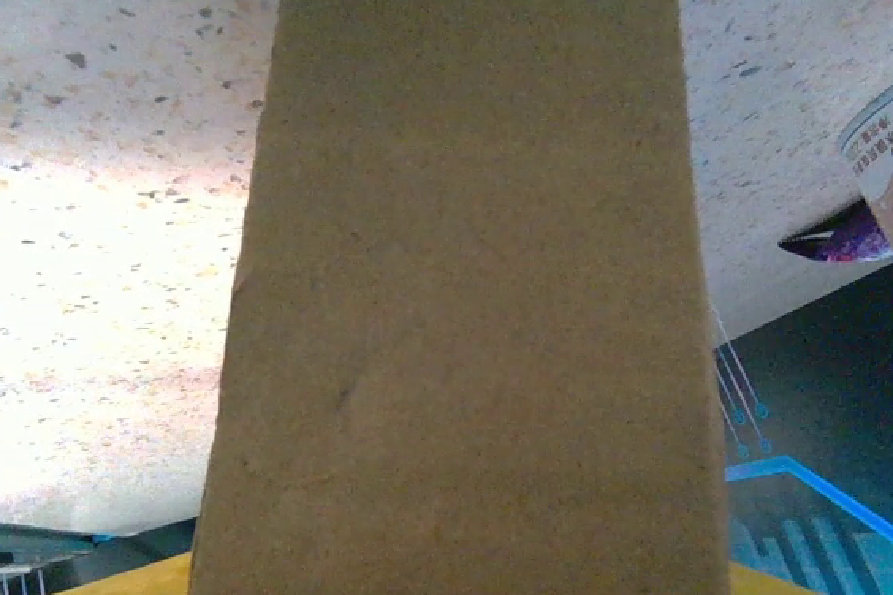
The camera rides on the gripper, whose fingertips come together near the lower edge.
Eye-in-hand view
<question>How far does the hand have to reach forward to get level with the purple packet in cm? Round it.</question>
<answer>22 centimetres</answer>
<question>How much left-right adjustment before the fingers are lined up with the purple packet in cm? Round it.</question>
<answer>Right: 19 centimetres</answer>
